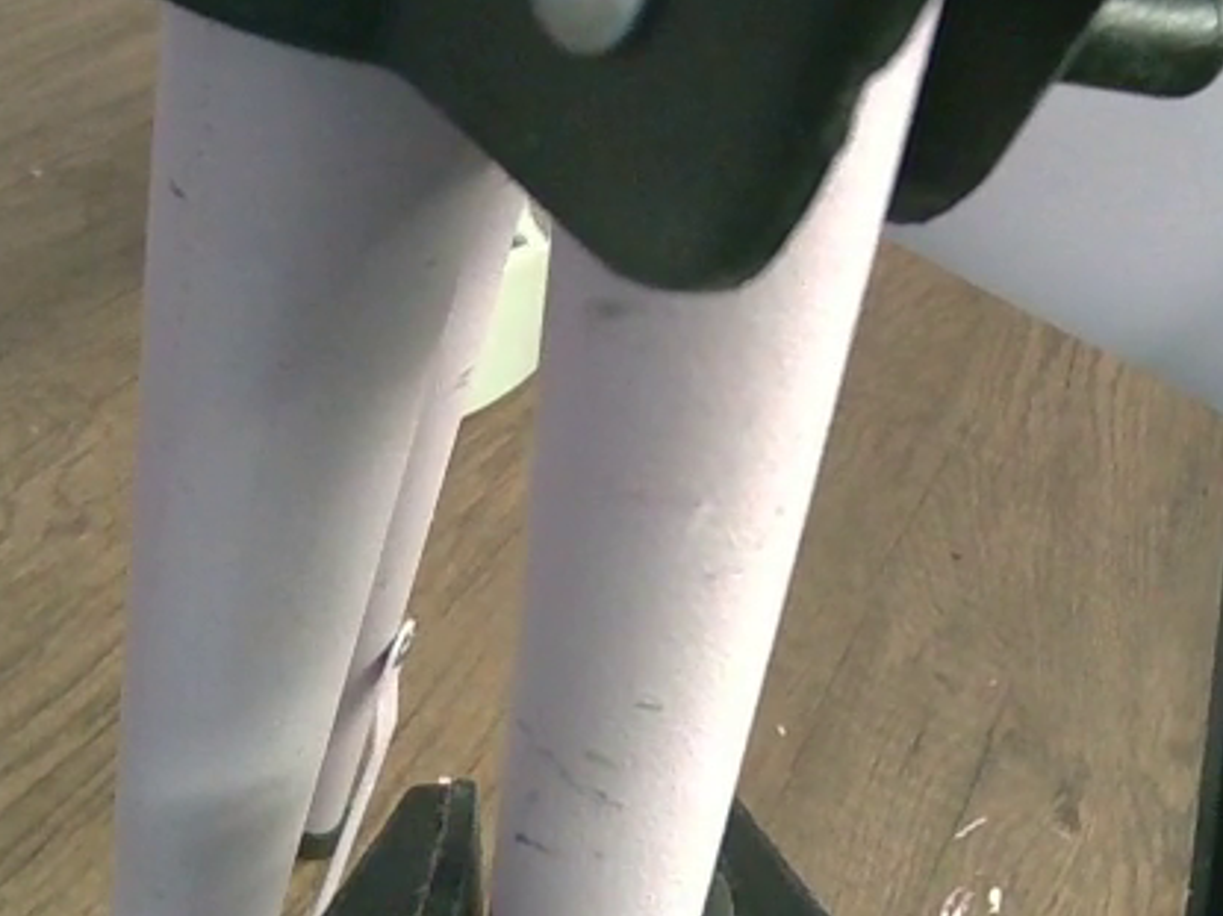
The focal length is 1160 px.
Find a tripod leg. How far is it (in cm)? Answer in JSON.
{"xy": [685, 413], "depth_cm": 5.2}
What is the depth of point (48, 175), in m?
0.51
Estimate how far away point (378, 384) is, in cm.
6.8
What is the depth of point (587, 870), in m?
0.07
